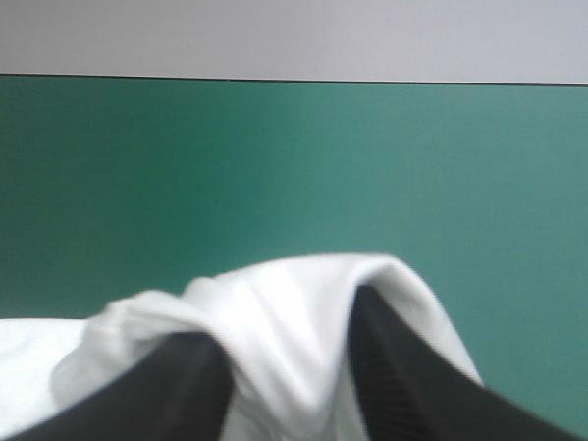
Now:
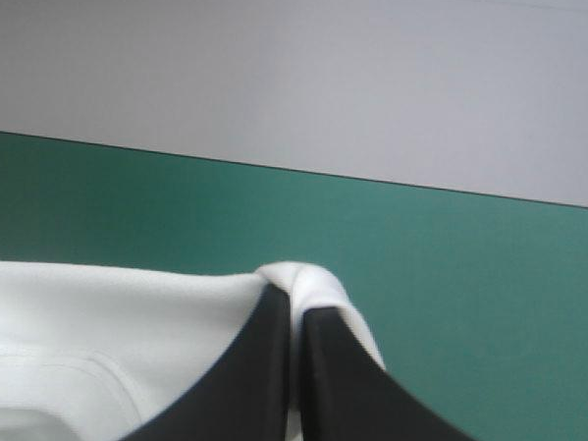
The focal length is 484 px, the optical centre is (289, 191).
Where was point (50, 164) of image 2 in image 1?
[3, 103]
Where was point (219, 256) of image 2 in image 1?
[232, 211]
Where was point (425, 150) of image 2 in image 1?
[540, 33]
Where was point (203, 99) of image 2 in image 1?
[207, 2]
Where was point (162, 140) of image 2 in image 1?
[151, 60]
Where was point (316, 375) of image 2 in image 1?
on the gripper
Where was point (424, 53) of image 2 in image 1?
out of view
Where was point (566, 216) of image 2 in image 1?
out of view
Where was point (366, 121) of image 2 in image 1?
[443, 4]
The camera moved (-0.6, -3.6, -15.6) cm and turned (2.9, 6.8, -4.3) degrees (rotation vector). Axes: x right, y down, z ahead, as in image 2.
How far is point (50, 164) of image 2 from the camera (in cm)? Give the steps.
In image 1: (3, 103)
Lens distortion: small
Without the rotation = (3, 103) rotated by (-2.9, -6.8, 4.3) degrees = (-70, 97)
Shift in x = -70 - 50 = -120 px
Pixels from centre = -70 - 289 = -359 px
Depth = (focal length · move right - pixels from centre · move ahead) / shift = (484 · (-0.6) - (-359) · (-15.6)) / (-120) = (-290.4 - 5600.4) / (-120) = -5890.8 / (-120) = 49.1 cm
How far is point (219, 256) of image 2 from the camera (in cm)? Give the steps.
In image 1: (232, 211)
Lens distortion: small
Without the rotation = (232, 211) rotated by (-2.9, -6.8, 4.3) degrees = (170, 230)
Shift in x = 170 - 219 = -49 px
Pixels from centre = 170 - 289 = -119 px
Depth = (focal length · move right - pixels from centre · move ahead) / shift = (484 · (-0.6) - (-119) · (-15.6)) / (-49) = (-290.4 - 1856.4) / (-49) = -2146.8 / (-49) = 43.8 cm
